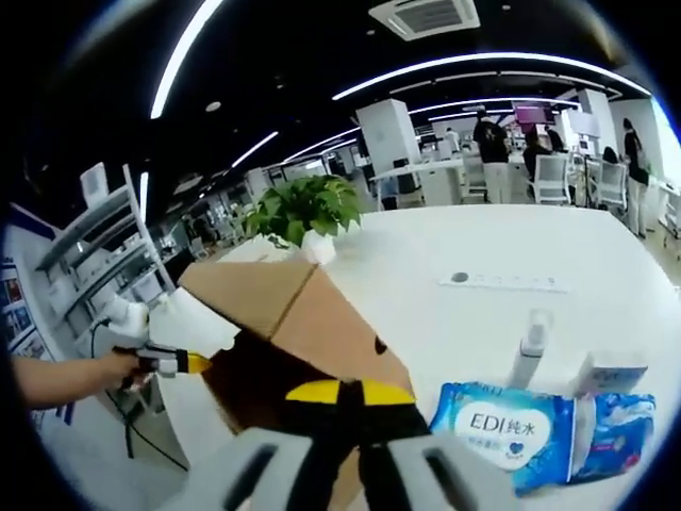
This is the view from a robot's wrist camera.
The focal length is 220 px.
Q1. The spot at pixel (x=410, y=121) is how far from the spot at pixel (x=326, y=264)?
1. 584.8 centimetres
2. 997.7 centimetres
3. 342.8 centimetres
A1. 1.

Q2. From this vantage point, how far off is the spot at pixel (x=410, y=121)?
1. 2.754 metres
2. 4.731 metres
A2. 2.

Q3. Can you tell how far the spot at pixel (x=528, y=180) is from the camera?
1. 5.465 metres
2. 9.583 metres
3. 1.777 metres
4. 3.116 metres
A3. 3.

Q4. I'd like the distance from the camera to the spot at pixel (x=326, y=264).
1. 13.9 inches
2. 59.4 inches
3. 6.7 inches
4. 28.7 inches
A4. 4.

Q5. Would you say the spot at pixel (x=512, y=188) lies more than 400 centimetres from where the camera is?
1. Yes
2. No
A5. 2.

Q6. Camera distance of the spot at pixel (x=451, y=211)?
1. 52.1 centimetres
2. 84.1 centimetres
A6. 2.

